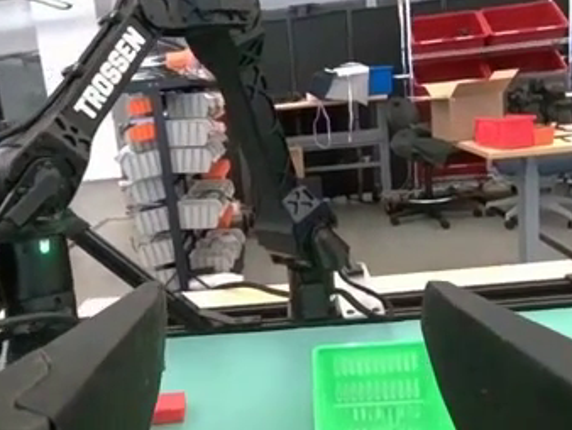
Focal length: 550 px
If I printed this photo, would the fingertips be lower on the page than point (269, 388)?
No
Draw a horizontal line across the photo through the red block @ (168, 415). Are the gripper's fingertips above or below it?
Above
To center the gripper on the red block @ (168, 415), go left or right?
Left
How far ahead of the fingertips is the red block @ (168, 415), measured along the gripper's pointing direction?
309 millimetres
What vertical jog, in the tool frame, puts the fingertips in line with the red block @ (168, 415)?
Down 302 millimetres
